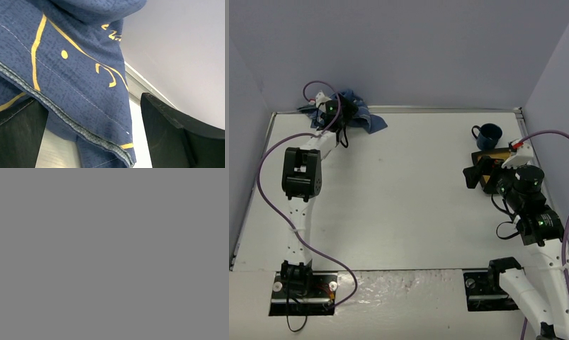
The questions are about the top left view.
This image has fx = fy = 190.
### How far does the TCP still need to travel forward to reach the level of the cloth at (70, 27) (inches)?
Looks like 2.2 inches.

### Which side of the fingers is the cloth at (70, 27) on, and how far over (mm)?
It comes to 23 millimetres left.

